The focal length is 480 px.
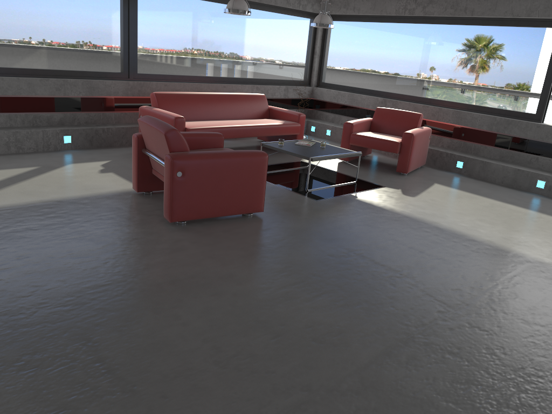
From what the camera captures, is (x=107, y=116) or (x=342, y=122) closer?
(x=107, y=116)

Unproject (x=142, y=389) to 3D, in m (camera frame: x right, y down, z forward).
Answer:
(-0.66, 0.90, 2.35)

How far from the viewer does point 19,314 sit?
2.87 meters

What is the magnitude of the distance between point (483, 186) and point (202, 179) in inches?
184

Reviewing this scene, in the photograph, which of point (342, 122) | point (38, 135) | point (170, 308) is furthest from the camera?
point (342, 122)

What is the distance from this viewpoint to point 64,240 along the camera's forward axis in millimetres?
3937

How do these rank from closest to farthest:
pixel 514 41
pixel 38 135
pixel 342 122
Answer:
pixel 38 135
pixel 514 41
pixel 342 122

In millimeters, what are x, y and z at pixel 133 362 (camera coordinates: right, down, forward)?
(-757, 826, 2539)

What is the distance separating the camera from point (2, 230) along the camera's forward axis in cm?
401

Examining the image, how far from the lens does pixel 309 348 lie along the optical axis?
2809 millimetres

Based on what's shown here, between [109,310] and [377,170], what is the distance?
17.8 ft

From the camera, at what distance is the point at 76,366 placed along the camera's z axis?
2.47m

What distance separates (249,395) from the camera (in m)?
2.38

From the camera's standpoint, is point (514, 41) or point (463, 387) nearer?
point (463, 387)

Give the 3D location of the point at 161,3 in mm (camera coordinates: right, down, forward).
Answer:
(-1845, -3294, 7737)

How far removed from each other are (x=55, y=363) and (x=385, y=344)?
6.11ft

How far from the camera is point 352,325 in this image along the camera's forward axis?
3.09 m

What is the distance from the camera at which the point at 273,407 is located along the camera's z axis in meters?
2.32

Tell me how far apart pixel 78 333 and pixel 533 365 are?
8.80ft

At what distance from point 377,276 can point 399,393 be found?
4.64 ft

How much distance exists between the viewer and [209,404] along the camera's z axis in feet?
7.53

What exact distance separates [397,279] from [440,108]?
544 cm

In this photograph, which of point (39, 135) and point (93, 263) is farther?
point (39, 135)
